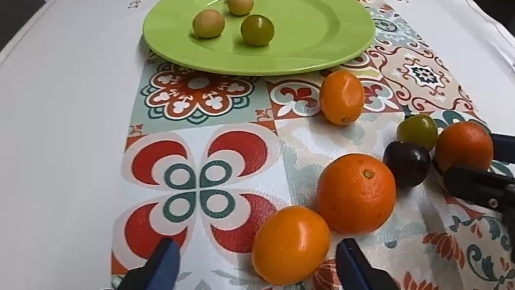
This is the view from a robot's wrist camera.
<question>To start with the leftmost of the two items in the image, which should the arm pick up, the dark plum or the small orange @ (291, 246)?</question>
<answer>The small orange.</answer>
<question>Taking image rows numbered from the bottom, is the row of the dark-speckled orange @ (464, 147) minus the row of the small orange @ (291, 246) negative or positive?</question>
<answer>Positive.</answer>
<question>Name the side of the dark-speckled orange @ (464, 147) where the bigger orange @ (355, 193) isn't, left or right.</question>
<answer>Right.</answer>
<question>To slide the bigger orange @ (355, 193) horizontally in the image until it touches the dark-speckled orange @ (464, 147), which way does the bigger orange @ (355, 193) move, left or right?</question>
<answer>Right.</answer>
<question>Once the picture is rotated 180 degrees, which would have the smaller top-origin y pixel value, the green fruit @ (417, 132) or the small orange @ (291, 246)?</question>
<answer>The small orange.</answer>
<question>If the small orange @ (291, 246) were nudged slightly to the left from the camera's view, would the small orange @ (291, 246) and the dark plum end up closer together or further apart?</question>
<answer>Further apart.</answer>
